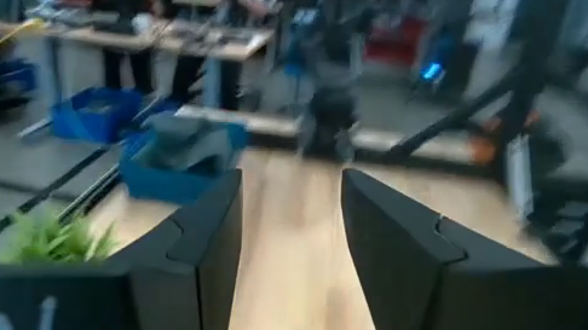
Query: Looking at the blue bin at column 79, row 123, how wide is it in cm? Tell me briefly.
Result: Probably around 55cm.
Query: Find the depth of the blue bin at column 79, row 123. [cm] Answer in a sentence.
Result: The camera is 265cm from the blue bin at column 79, row 123.
